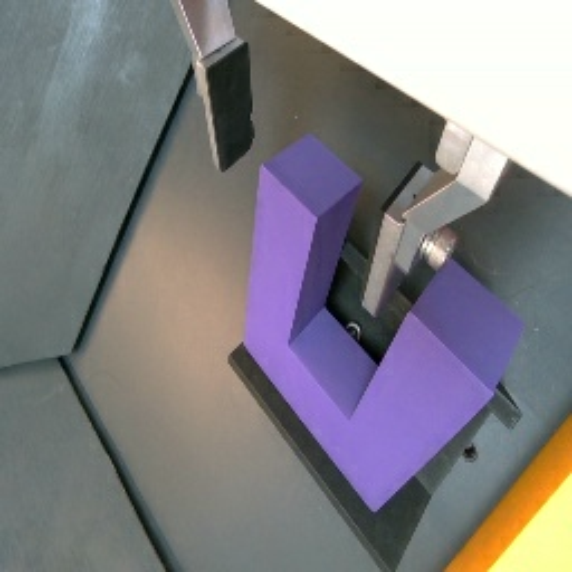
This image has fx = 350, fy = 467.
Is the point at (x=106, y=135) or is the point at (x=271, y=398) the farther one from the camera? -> the point at (x=106, y=135)
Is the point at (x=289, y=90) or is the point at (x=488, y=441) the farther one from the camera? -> the point at (x=289, y=90)
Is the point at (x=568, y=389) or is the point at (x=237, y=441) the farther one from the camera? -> the point at (x=237, y=441)
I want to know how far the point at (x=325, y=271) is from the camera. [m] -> 0.162 m
